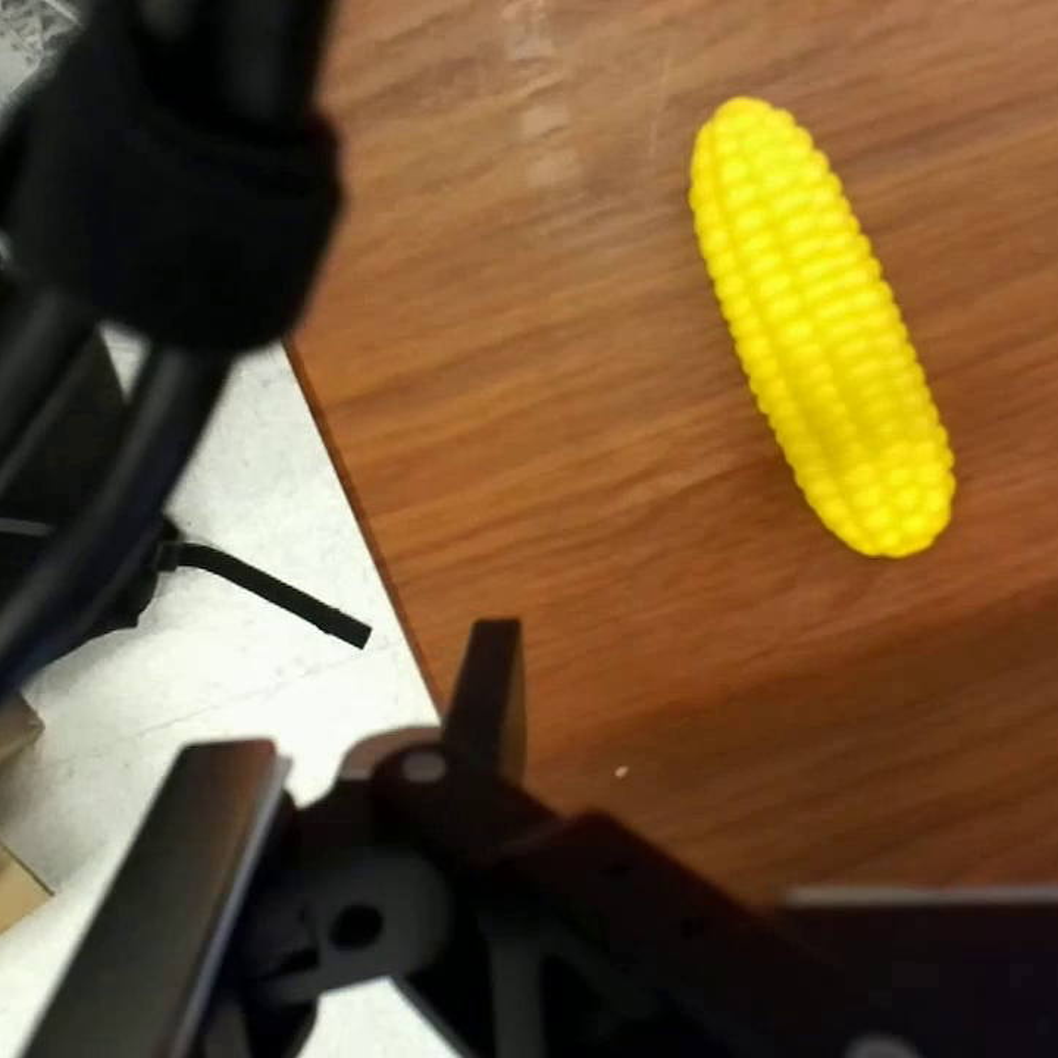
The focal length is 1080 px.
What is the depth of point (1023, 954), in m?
0.09
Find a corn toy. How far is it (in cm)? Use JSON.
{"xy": [823, 331], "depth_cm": 19.9}
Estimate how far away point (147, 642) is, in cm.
110.6
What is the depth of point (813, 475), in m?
0.21
